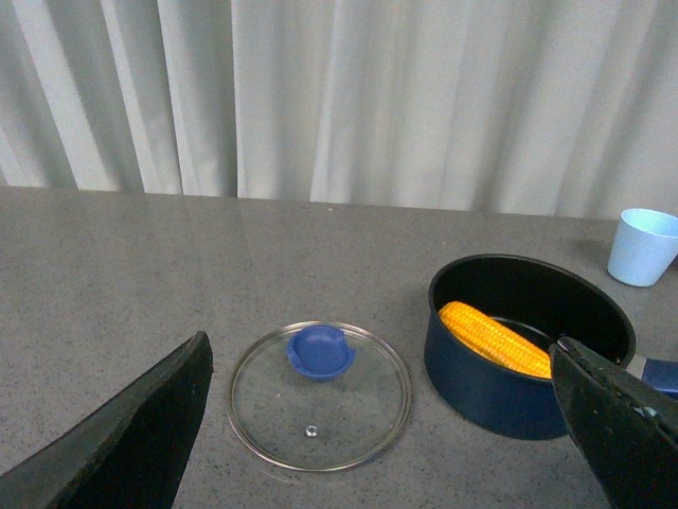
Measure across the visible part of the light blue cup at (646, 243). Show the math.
True span ≈ 10.5 cm
Edges: (636, 286), (654, 211)
Apparent span = √((654 − 636)² + (286 − 211)²) = 77 px
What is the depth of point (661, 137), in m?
0.643
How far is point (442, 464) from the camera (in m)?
0.333
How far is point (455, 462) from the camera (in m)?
0.334
